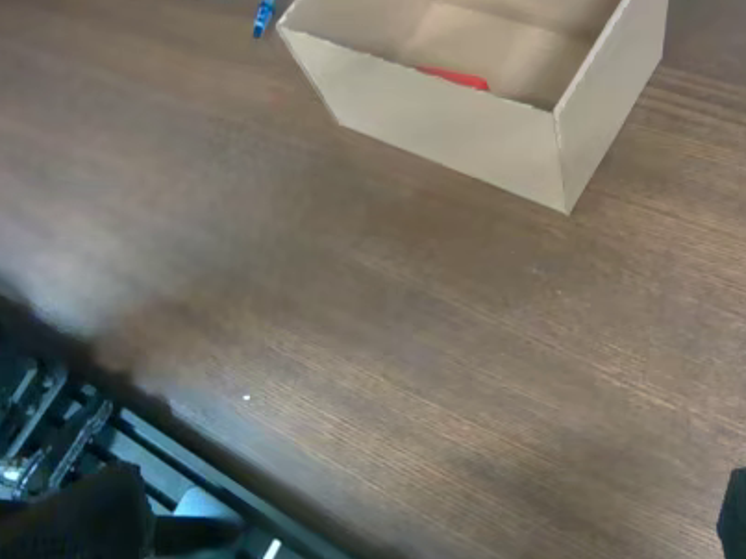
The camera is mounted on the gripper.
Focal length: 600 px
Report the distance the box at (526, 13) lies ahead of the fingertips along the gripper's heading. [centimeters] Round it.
around 41 centimeters
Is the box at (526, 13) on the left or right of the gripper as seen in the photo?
right
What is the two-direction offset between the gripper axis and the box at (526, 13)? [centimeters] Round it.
right by 6 centimeters, up by 6 centimeters
